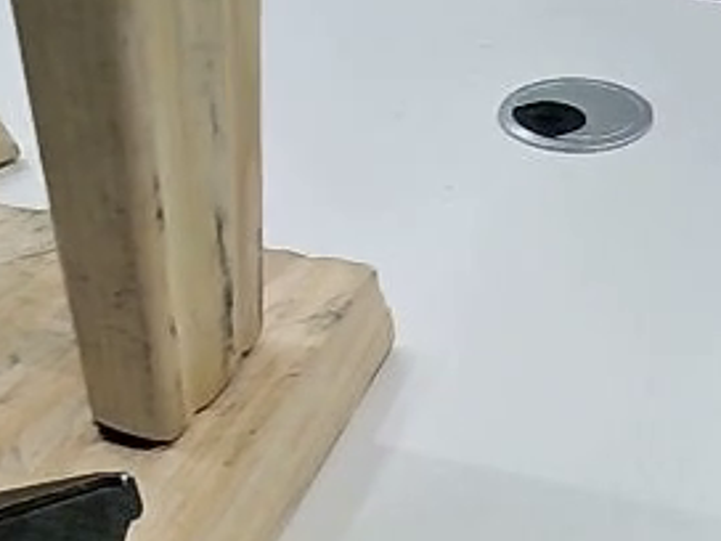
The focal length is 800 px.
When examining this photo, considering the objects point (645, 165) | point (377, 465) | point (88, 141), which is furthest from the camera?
point (645, 165)

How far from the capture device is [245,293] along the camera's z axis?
0.577 ft

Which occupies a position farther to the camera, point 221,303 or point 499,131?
point 499,131

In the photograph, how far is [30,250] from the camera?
0.752 feet

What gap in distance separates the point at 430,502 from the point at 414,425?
0.95 inches

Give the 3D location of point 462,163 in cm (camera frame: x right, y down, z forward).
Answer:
(3.5, -3.6, 28.9)

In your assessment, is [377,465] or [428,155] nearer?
[377,465]

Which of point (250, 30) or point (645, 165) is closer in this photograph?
point (250, 30)

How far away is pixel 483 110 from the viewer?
317mm

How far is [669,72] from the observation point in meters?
0.323

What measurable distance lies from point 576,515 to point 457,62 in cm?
23.1

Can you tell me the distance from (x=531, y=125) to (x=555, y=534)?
179 mm

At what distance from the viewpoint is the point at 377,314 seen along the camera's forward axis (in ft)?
0.690

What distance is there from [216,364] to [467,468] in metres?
0.058

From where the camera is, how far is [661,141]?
284 mm

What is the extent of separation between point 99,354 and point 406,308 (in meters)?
0.090

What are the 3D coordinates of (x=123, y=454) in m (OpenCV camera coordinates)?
(-0.045, 0.036, 0.165)

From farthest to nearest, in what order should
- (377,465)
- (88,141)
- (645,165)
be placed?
1. (645,165)
2. (377,465)
3. (88,141)

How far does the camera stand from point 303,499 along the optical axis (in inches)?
7.04

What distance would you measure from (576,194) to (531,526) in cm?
13.2

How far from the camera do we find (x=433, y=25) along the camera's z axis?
15.04 inches

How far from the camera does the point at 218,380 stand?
0.567 ft

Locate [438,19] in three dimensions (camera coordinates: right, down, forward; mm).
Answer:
(37, -108, 387)
